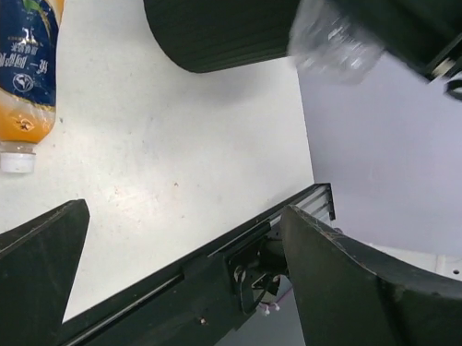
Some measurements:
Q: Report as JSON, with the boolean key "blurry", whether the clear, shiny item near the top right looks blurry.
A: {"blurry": true}
Q: Estimate how far the point seen at (224, 8) sits to the left or right of the gripper tips.
A: Right by 1.4in.
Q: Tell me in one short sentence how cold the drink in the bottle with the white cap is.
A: I can't tell the drink's temperature from a photo.
Q: How far does the hand have to reach forward to get level with the point seen at (224, 8)?
A: 12.8in.
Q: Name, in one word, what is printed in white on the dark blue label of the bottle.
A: Text
